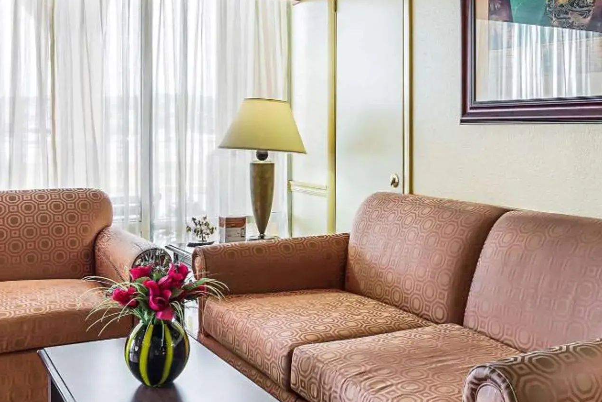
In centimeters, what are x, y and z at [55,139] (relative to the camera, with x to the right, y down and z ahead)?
(-127, -33, 399)

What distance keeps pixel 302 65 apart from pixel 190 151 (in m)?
0.85

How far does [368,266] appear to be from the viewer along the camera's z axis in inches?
126

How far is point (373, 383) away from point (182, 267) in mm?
641

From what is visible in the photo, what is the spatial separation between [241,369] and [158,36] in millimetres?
2146

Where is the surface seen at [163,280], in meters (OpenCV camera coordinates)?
(-0.38, 0.22, 2.16)

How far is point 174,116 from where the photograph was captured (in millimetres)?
4272

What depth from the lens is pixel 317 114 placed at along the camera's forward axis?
432cm

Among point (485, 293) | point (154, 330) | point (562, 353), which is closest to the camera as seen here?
point (562, 353)

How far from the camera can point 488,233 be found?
2725mm

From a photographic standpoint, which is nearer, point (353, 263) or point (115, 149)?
point (353, 263)

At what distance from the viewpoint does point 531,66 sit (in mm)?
2703

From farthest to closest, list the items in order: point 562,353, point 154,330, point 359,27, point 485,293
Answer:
point 359,27, point 485,293, point 154,330, point 562,353

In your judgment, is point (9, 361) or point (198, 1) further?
point (198, 1)

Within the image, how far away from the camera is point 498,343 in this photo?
2.41 metres

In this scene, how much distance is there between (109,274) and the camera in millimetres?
3605

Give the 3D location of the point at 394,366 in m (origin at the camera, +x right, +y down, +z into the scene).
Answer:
(0.27, 0.47, 2.16)

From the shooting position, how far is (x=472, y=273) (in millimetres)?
2696

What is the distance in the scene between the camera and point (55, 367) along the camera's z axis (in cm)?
239

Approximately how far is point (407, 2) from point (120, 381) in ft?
6.98

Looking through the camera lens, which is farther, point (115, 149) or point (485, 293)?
point (115, 149)

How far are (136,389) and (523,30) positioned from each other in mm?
1839

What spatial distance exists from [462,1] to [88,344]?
1968mm
